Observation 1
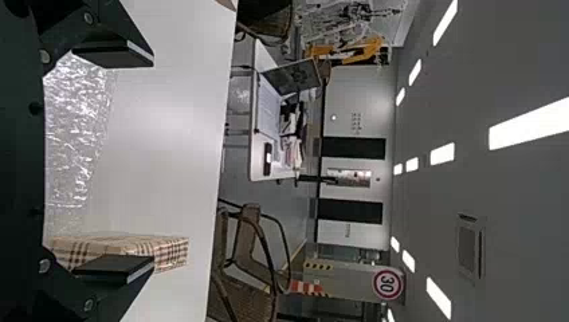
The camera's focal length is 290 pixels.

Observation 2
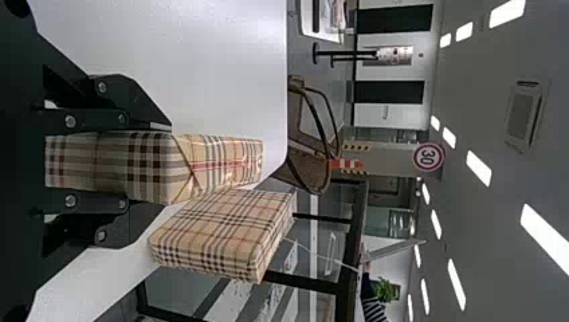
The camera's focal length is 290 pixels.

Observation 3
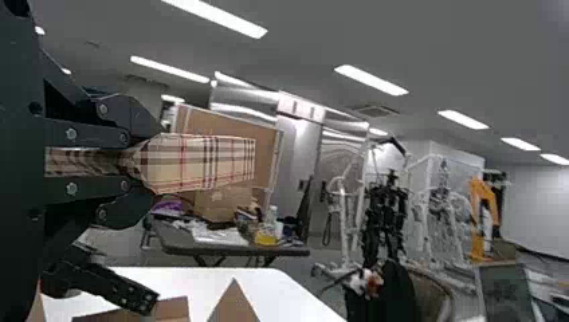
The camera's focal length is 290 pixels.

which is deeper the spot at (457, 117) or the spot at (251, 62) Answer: spot at (457, 117)
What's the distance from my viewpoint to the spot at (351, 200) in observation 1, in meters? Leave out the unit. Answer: 9.98
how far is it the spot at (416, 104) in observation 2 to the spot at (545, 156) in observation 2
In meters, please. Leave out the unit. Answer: 6.97
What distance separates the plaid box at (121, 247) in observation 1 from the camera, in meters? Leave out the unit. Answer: 0.23
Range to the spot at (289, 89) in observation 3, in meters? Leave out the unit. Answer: 5.30
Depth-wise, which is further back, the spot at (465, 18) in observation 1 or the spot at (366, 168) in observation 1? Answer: spot at (366, 168) in observation 1
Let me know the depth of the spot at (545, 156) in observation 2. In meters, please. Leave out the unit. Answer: 3.07
